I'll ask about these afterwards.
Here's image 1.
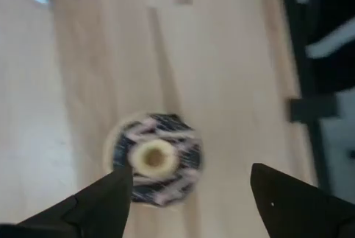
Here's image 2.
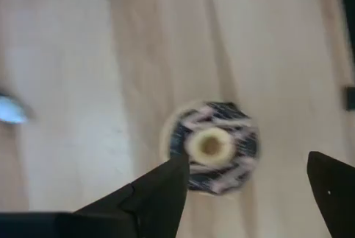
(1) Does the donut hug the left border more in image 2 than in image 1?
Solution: No.
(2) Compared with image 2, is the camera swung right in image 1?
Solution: Yes.
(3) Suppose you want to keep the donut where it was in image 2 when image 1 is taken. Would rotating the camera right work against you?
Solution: Yes.
